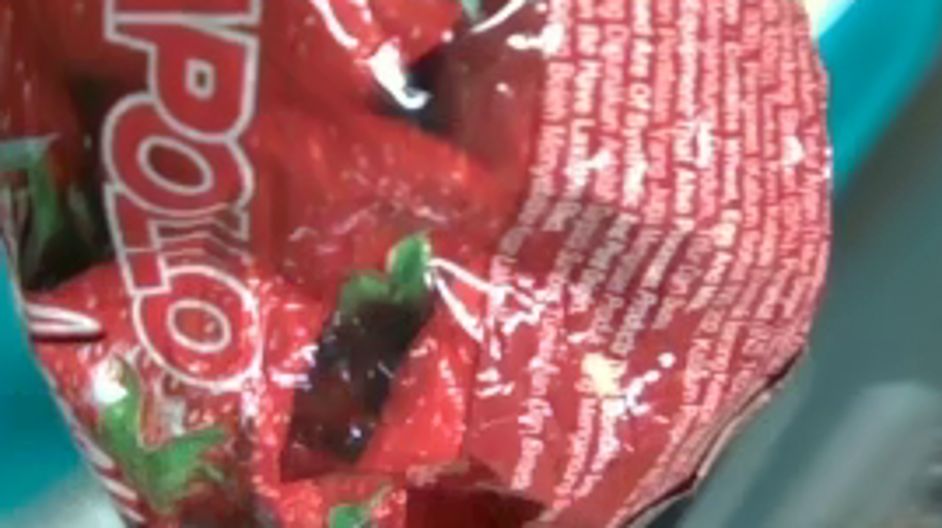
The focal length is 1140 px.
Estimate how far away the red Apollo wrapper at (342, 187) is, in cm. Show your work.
Actual size ≈ 7.1 cm
Opposite edges: (6, 238), (819, 115)
Size in the image = √((819 − 6)² + (238 − 115)²) = 822 px
Distance from the camera = focal length × actual size / size in the image = 1140 × 7.1 / 822 = 9.8 cm
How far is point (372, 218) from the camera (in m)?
0.090
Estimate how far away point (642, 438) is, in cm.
9.4
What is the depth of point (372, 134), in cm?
9.1
